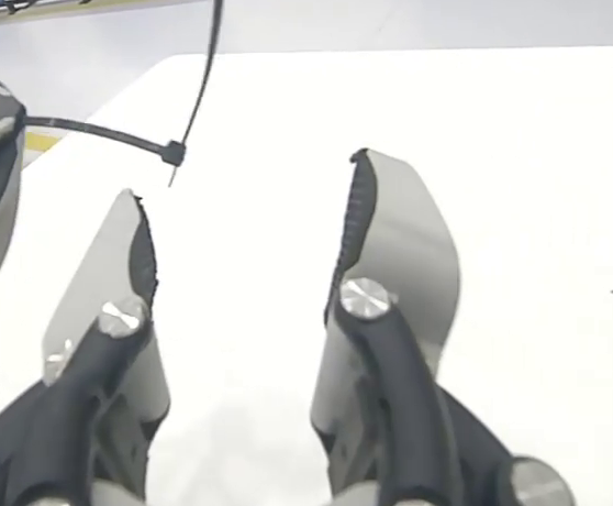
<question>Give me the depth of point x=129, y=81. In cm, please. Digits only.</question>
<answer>215.0</answer>
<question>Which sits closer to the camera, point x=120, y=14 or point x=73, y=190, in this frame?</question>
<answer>point x=73, y=190</answer>
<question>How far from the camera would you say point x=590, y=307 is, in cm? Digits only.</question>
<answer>26.0</answer>
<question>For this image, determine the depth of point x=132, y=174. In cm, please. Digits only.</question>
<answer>45.5</answer>
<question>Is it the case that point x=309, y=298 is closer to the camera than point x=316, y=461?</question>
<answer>No.</answer>
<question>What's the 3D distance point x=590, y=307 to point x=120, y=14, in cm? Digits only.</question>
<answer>323.2</answer>
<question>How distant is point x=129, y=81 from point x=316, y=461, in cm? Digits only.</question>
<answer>226.3</answer>
